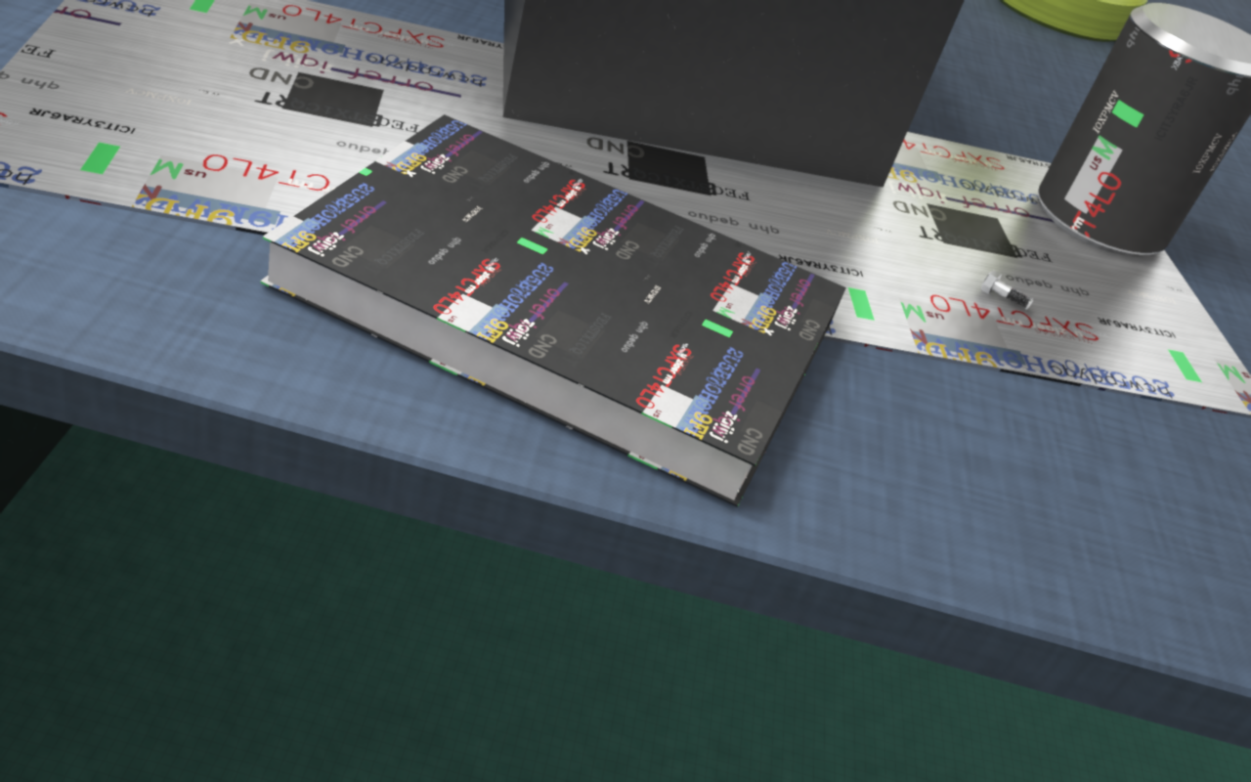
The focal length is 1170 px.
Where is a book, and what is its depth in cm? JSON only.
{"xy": [564, 299], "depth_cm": 42.8}
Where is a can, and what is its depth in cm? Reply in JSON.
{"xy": [1150, 130], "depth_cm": 57.1}
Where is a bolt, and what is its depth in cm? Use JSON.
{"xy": [1005, 289], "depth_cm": 54.3}
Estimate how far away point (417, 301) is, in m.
0.406
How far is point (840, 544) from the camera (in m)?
0.396
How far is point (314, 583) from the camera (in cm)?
129.3
